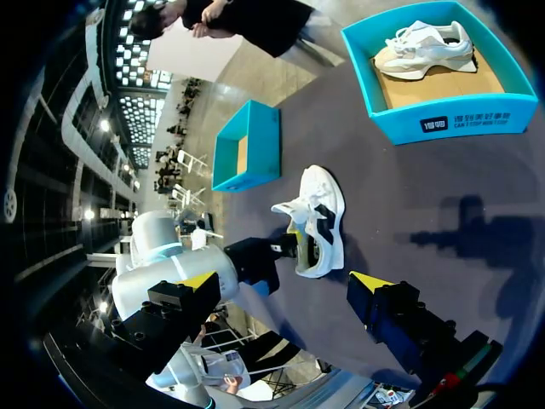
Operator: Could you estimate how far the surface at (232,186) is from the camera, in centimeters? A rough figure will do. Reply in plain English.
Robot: The surface at (232,186) is at a depth of 76 centimeters.
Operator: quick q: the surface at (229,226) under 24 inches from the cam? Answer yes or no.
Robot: no
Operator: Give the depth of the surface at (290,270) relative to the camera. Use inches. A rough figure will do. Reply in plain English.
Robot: The distance between the lens and the surface at (290,270) is 23 inches.
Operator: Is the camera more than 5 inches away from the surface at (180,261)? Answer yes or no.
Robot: yes
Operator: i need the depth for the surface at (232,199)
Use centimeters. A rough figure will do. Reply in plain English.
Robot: Along the camera's viewing axis, the surface at (232,199) is 96 centimeters out.
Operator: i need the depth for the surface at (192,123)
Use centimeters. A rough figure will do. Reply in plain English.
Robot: In camera coordinates, the surface at (192,123) has a depth of 581 centimeters.
